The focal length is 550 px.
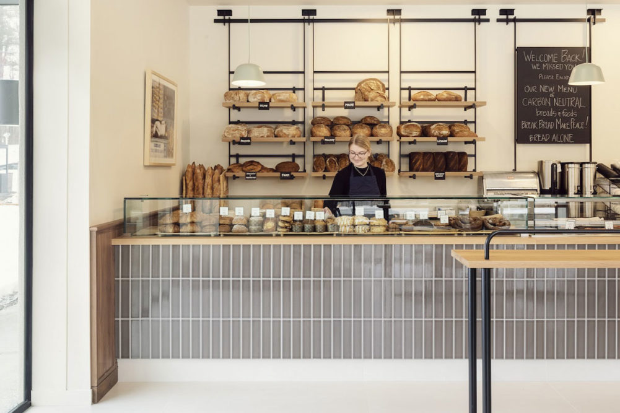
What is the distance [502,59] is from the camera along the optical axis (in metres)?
5.04

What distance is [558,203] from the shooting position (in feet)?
10.2

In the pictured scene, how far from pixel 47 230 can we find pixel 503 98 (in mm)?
4012

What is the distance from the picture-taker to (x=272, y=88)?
505 centimetres

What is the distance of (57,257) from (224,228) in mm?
876

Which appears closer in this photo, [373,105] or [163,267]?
[163,267]

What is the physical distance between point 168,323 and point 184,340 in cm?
14

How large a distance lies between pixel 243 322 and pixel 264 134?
2.10 metres

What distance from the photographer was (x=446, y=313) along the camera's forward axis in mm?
3127

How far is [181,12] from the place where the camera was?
4766 mm

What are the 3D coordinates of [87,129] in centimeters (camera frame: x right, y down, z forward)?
(-114, -40, 280)

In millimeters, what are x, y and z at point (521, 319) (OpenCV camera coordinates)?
(1209, 649, 3129)

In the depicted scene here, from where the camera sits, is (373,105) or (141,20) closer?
(141,20)

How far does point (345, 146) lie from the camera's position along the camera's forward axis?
5.03 m

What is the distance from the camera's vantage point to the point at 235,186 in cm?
508

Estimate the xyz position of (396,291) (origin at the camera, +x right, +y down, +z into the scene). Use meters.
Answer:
(0.49, 0.49, 3.13)

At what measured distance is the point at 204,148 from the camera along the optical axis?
16.6 ft

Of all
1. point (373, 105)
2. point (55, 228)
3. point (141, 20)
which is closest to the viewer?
point (55, 228)

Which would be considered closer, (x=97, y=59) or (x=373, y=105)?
(x=97, y=59)

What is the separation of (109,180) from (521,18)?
3.96 m

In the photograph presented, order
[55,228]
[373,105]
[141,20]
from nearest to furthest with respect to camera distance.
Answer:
[55,228], [141,20], [373,105]

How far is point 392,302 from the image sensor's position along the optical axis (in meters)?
3.13

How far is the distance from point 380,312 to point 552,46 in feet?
11.0
